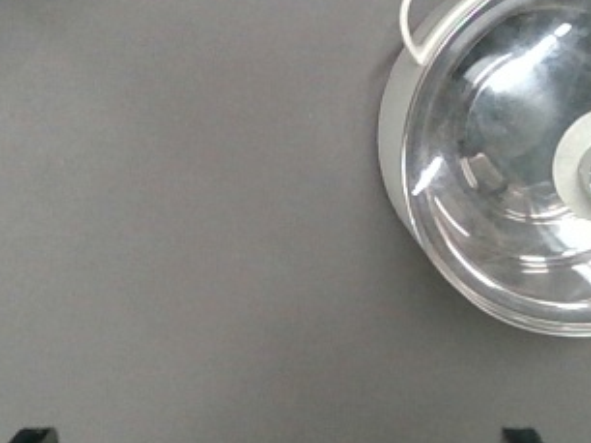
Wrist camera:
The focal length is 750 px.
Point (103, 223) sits 61 centimeters from the camera.
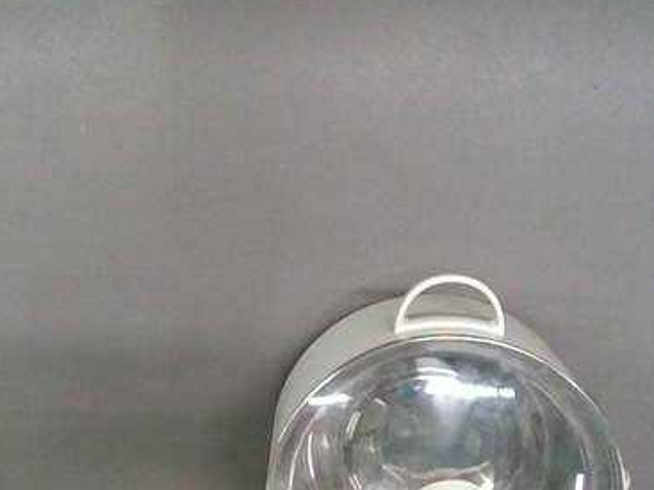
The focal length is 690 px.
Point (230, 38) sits 54 centimeters from the camera.
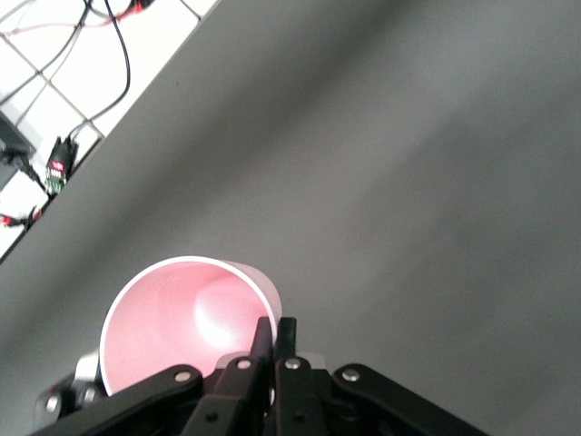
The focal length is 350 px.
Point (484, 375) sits 53 centimeters from the camera.
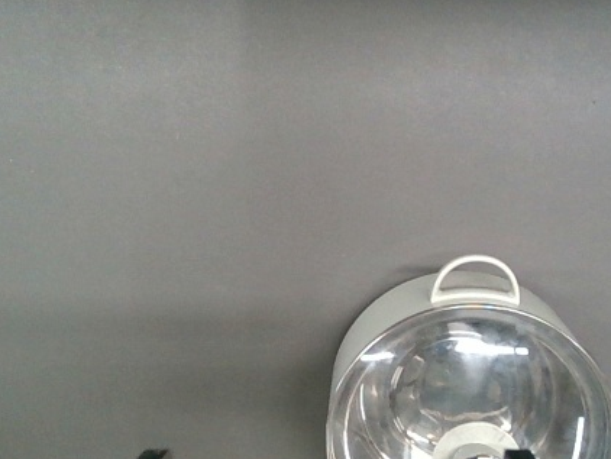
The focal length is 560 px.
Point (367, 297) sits 57 centimeters from the camera.
